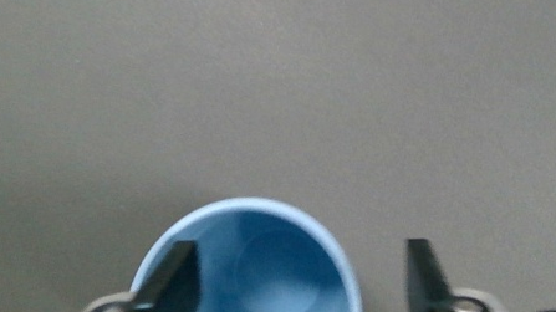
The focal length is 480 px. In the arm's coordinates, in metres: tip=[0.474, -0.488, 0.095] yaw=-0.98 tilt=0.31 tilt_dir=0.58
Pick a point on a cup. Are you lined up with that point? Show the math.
Cup: at (268, 293)
Where the gripper would land: (313, 256)
Gap right in the image: about -0.023 m
Gap up in the image: about -0.018 m
Image right, in the arm's axes = (cos(yaw), sin(yaw)) = (cos(-0.98), sin(-0.98)) = (0.557, -0.830)
Image up, in the arm's axes = (-sin(yaw), cos(yaw)) = (0.830, 0.557)
Move = gap right * image right + gap up * image up = -0.023 * (0.557, -0.830) + (-0.018) * (0.830, 0.557) = (-0.028, 0.009) m
Goal = tip + move = (0.474, -0.488) + (-0.028, 0.009) = (0.446, -0.479) m
Length of the move = sqrt((-0.028)^2 + 0.009^2) = 0.029 m
Lined up (within 0.02 m)? 0.029 >= 0.02, so no
